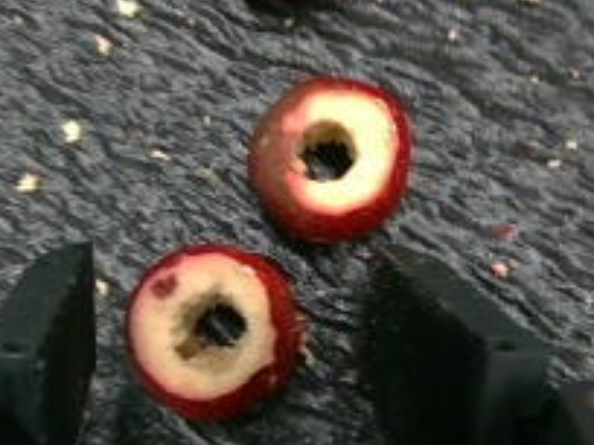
1. I'm trying to tell which is farther from the camera, pixel <511, 402> or the cored red fruit at <211, 330>.
The cored red fruit at <211, 330>
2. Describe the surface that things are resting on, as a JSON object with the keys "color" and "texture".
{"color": "dark gray", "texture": "rippled"}
3. Quick one: depth of pixel <409, 56>? Measure in m. No need to be exact.
0.13 m
4. Work out how far pixel <85, 82> is from pixel <371, 126>. Measure in m. No need to be exact.
0.06 m
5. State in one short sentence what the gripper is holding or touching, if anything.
The gripper doesn't appear to be holding anything, though one of the red, hollowed-out pieces lies between its dark fingers.
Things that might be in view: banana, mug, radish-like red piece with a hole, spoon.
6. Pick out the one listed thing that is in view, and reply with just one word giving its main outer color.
Red
7. What depth would a depth sensor at the camera report for pixel <85, 82>? Measure in m. No need to be exact.
0.13 m
